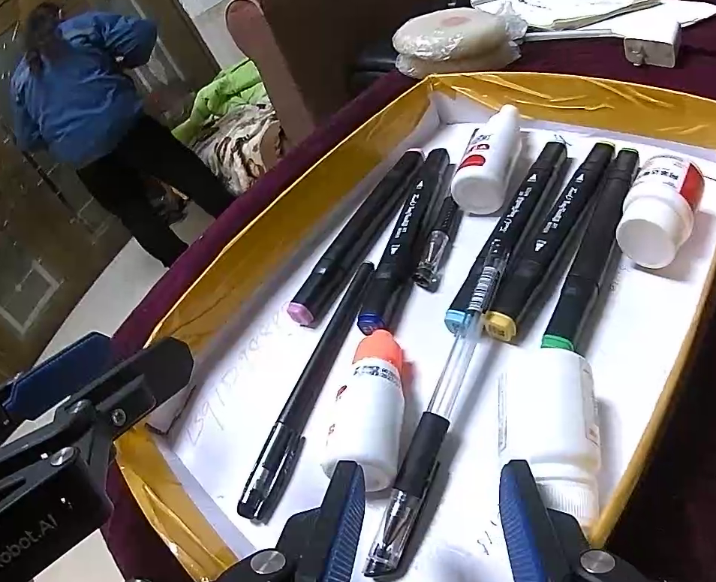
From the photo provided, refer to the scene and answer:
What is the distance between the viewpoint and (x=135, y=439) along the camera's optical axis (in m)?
0.211

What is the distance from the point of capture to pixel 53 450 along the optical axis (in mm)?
101

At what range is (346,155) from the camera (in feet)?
0.974

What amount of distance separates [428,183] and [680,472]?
204 mm

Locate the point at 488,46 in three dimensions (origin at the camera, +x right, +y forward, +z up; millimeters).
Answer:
(110, 372, 230)

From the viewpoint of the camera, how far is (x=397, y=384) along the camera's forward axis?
0.573 feet

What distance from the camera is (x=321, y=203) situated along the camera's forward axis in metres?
0.293

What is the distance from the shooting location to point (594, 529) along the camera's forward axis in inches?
3.61

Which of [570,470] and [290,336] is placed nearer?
[570,470]

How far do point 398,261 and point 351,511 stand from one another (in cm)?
15.0

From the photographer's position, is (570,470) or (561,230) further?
(561,230)

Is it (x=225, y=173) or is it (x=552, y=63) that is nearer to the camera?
(x=552, y=63)

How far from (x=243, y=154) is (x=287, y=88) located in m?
0.432

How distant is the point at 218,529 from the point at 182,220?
2.482m

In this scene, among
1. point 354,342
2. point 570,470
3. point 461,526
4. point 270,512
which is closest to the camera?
point 570,470

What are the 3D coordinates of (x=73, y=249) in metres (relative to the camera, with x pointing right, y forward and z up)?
(-1.745, 2.433, 0.311)

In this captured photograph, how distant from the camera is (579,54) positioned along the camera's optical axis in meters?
0.362

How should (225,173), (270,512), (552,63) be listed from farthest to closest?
(225,173), (552,63), (270,512)

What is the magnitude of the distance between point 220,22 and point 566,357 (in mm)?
3243

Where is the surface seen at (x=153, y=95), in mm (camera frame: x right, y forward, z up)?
(-1373, 2655, 1314)

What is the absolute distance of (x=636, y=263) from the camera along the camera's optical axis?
0.179 meters

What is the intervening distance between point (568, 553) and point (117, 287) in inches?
103.18

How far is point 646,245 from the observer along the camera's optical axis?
0.169 metres
